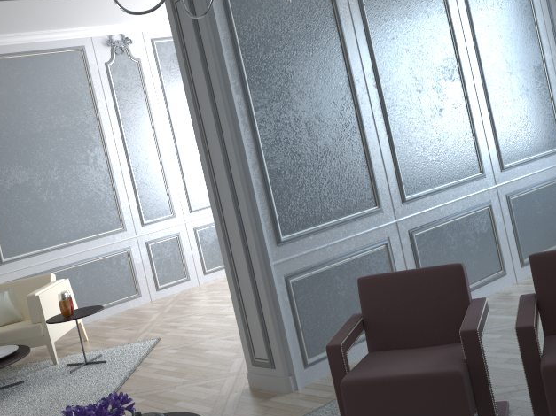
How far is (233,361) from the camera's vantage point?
4.89 m

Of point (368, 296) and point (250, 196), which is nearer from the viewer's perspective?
point (368, 296)

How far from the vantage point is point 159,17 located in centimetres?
775

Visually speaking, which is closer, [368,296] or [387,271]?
[368,296]

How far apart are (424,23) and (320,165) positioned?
134 cm

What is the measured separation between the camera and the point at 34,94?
7092 millimetres

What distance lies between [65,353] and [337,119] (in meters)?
3.13

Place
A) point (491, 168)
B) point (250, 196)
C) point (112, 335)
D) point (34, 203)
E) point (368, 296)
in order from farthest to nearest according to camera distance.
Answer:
point (34, 203)
point (112, 335)
point (491, 168)
point (250, 196)
point (368, 296)

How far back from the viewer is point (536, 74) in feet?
18.9

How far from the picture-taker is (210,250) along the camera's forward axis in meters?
8.22

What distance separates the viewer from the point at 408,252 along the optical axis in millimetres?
4720

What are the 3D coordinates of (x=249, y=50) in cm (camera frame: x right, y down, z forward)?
(-15, -82, 406)

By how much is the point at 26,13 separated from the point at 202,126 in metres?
2.97

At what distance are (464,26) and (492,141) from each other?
79 centimetres

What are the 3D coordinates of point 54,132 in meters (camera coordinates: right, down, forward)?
(-2.08, -0.70, 7.20)

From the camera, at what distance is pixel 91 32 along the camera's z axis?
24.6ft

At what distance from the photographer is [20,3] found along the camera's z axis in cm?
590

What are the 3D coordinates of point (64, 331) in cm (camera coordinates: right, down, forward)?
(-166, 96, 608)

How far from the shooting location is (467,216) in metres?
5.11

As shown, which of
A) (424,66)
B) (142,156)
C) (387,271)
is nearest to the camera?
(387,271)

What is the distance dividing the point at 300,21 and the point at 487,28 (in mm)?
1725

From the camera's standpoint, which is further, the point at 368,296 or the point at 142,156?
the point at 142,156

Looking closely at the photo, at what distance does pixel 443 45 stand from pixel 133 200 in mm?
3720
